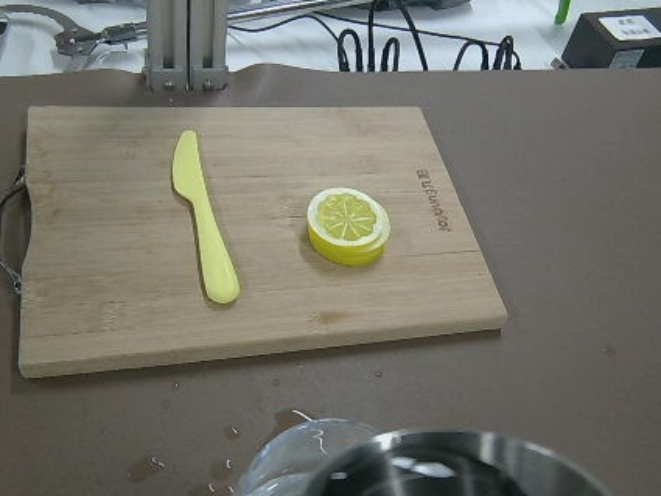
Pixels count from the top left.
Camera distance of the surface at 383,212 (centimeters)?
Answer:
54.5 centimeters
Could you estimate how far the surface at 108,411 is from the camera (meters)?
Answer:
0.448 meters
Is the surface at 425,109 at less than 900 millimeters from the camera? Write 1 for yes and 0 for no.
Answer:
1
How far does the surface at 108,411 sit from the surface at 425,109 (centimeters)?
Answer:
40.7 centimeters
